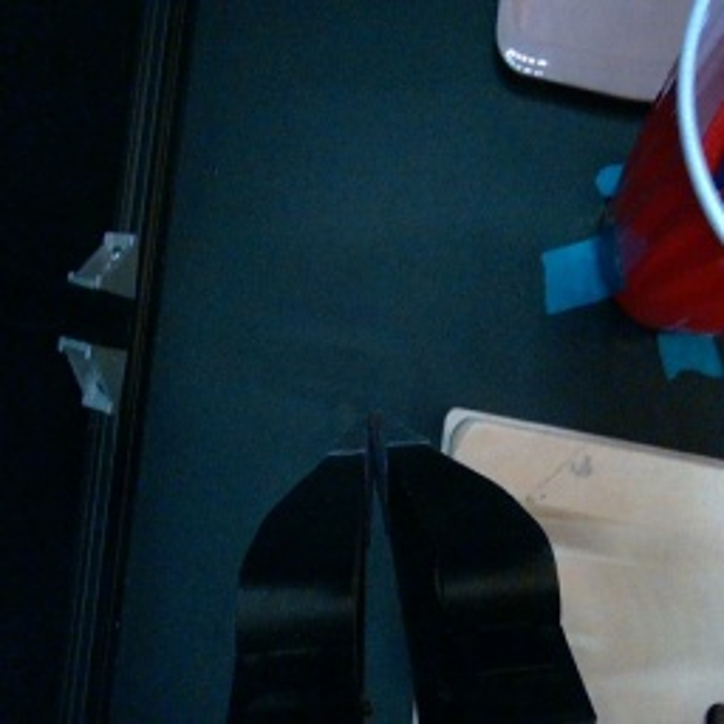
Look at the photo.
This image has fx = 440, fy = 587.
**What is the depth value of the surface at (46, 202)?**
0.206 m

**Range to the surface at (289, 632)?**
0.069 m

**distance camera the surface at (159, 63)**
0.241 m

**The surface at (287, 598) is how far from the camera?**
0.070 m

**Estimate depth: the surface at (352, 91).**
0.240 m

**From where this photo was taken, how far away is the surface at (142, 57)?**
0.239 m

